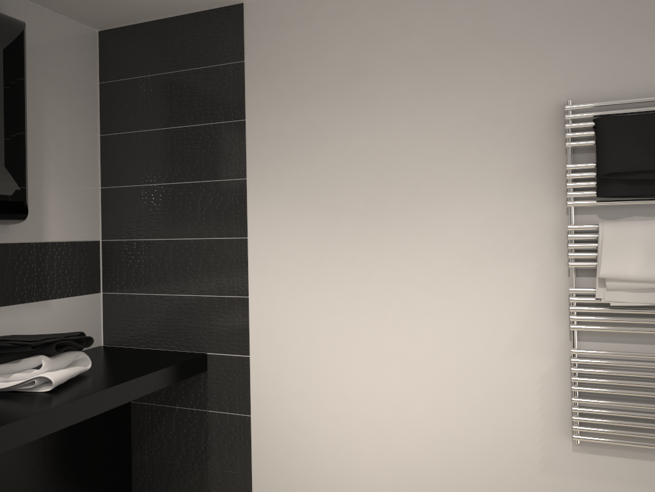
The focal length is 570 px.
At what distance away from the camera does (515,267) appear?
2236 millimetres

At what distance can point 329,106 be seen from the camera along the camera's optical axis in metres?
2.54

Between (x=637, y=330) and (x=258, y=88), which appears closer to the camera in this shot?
(x=637, y=330)

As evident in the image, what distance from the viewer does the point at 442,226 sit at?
2345 mm

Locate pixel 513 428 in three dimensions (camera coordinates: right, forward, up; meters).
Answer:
(0.73, 2.24, -0.79)

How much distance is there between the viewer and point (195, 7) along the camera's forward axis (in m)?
2.76

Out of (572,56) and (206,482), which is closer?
(572,56)

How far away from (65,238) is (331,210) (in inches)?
53.1

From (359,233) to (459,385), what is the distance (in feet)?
2.47

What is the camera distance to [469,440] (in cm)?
230

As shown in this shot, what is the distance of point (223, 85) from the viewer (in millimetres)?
2739

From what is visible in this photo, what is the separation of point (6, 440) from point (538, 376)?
187 cm

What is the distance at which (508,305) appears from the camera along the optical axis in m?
2.25

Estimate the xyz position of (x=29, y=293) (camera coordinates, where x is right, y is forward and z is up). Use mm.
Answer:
(-1371, 2611, -305)

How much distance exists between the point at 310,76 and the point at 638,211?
1.45 meters

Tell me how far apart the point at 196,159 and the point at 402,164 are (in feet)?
3.41

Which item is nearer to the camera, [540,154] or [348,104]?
[540,154]

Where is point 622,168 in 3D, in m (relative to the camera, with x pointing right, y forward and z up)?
(1.02, 1.97, 0.20)

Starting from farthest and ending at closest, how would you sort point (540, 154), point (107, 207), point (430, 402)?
1. point (107, 207)
2. point (430, 402)
3. point (540, 154)

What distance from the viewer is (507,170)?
225 centimetres

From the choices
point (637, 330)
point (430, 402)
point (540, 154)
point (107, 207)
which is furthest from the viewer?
point (107, 207)

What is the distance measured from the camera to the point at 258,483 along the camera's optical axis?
266 cm

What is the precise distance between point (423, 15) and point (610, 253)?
3.96 ft
